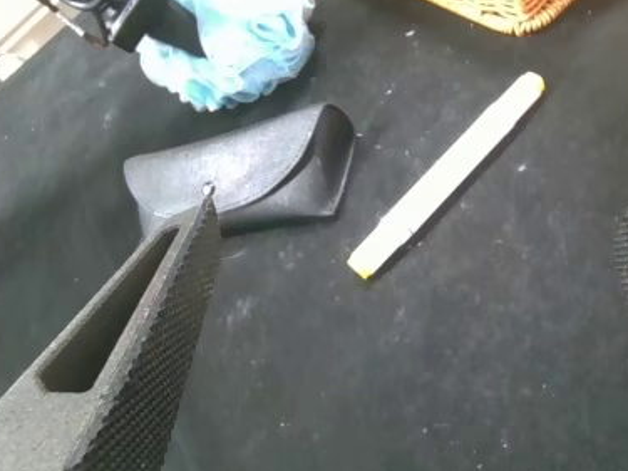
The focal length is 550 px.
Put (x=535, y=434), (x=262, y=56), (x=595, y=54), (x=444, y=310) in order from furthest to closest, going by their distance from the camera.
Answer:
1. (x=262, y=56)
2. (x=595, y=54)
3. (x=444, y=310)
4. (x=535, y=434)

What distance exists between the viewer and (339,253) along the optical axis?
0.33 m

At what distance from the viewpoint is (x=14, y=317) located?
459mm

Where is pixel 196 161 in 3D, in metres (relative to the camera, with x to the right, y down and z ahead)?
(-0.078, -0.049, 0.380)

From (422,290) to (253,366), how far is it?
107 mm

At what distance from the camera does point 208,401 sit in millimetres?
319

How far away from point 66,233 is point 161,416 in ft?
1.40

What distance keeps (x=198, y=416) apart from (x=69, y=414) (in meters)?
0.25

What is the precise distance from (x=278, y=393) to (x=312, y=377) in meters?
0.02

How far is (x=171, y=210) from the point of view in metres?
0.38

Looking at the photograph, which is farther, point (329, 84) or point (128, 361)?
point (329, 84)

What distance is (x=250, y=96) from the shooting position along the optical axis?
17.16 inches

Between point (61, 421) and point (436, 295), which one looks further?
point (436, 295)

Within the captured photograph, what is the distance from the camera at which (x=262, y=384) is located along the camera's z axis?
306 mm

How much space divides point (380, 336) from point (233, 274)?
12.0 cm

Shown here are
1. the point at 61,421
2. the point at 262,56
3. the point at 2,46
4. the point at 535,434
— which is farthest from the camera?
the point at 2,46

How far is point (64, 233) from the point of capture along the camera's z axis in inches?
19.01

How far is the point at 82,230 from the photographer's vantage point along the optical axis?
1.548 ft

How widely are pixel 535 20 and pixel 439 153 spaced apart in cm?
10.6

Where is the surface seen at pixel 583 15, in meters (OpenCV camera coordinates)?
(0.165, -0.135, 0.319)

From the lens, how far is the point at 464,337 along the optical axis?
25.7 cm

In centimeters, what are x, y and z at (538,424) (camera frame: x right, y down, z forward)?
(9.6, 8.1, 22.0)

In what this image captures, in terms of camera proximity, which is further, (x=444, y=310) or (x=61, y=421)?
(x=444, y=310)
